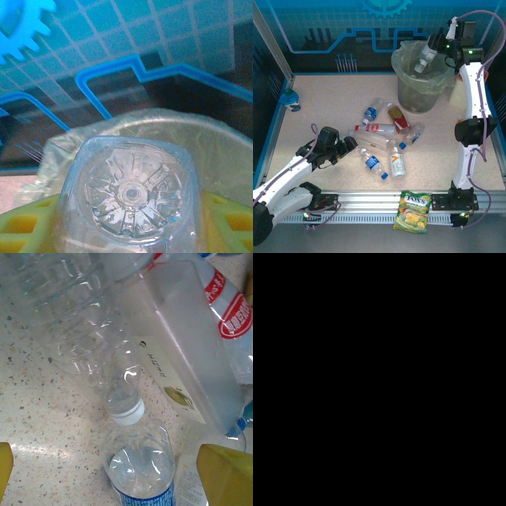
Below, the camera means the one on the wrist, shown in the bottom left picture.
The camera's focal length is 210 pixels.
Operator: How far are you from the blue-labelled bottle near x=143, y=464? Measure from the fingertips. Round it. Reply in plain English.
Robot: Measured from the fingertips, the blue-labelled bottle near x=143, y=464 is 8 centimeters away.
